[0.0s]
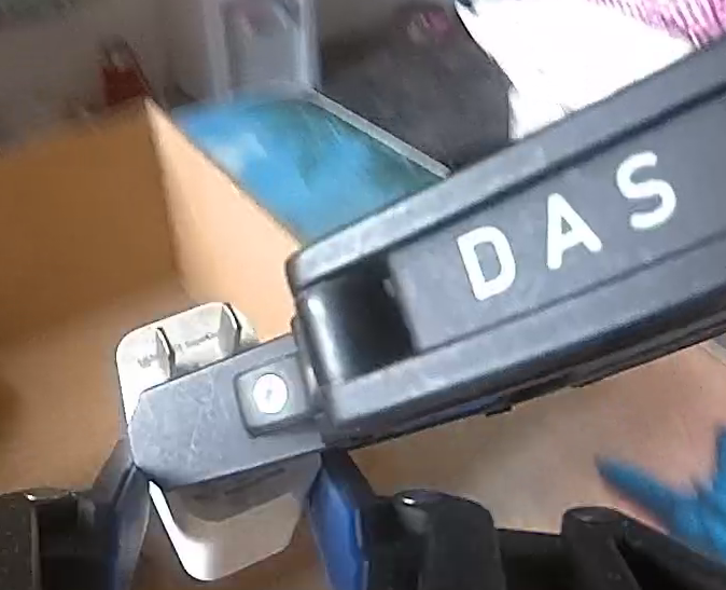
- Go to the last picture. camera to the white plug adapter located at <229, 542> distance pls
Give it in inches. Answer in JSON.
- {"estimate_in": 5.9}
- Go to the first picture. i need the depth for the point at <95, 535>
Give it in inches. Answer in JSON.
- {"estimate_in": 4.0}
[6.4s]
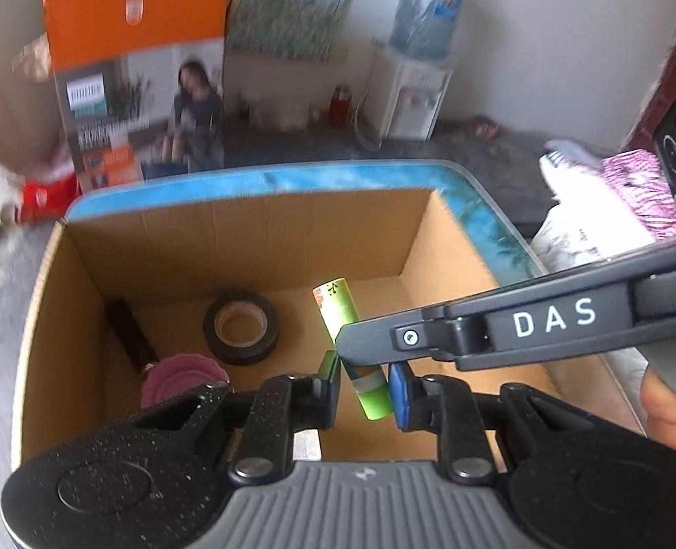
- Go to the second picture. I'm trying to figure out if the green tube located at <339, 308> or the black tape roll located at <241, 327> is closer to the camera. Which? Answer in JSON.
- {"estimate": "green tube"}
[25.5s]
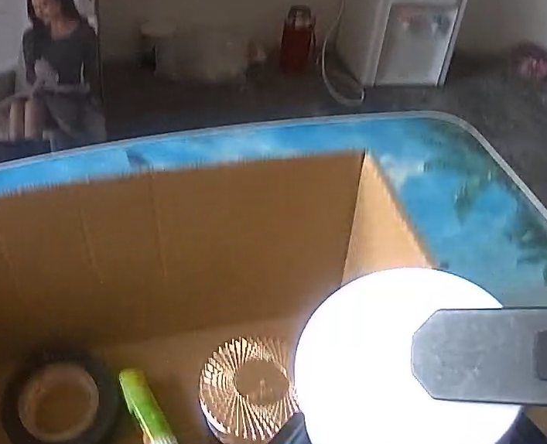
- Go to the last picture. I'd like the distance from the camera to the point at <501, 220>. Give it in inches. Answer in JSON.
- {"estimate_in": 16.9}
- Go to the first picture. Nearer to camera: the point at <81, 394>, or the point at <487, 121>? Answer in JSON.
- {"estimate": "point at <81, 394>"}
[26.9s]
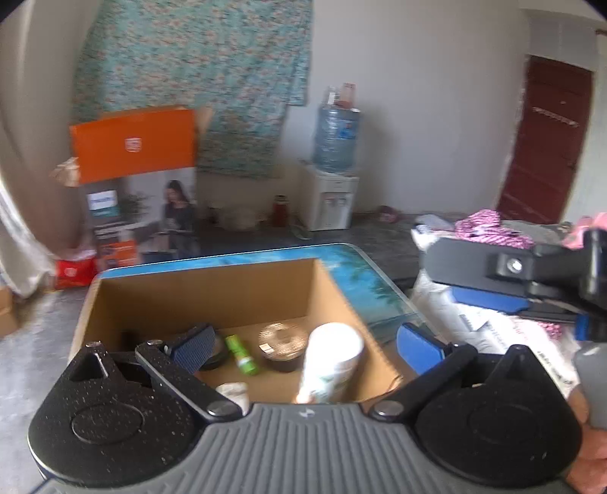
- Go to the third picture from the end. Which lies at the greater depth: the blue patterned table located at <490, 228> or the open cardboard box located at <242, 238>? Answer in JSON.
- {"estimate": "blue patterned table"}
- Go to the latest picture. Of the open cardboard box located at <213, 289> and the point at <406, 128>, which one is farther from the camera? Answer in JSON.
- {"estimate": "point at <406, 128>"}
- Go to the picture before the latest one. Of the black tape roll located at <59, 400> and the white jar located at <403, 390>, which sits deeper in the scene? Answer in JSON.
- {"estimate": "black tape roll"}
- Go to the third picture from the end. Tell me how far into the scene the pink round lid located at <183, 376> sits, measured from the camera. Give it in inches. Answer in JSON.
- {"estimate_in": 10.7}
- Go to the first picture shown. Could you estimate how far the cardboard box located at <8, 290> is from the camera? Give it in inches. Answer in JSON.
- {"estimate_in": 16.3}
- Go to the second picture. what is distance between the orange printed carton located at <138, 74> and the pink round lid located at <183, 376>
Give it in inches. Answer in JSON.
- {"estimate_in": 32.2}
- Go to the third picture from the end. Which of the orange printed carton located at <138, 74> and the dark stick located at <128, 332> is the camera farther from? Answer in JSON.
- {"estimate": "orange printed carton"}
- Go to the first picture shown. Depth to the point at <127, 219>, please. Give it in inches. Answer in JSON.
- {"estimate_in": 17.1}
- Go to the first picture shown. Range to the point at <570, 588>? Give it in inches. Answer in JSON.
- {"estimate_in": 3.6}
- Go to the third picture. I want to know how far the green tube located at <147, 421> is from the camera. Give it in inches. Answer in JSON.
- {"estimate_in": 10.5}
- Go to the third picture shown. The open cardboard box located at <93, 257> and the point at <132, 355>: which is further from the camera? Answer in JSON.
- {"estimate": "point at <132, 355>"}
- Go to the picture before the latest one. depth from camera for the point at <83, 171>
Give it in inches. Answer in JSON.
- {"estimate_in": 17.8}
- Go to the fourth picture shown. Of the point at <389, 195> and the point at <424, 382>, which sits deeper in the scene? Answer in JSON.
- {"estimate": "point at <389, 195>"}
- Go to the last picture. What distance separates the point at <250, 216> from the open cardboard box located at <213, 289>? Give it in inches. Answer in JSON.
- {"estimate_in": 55.9}
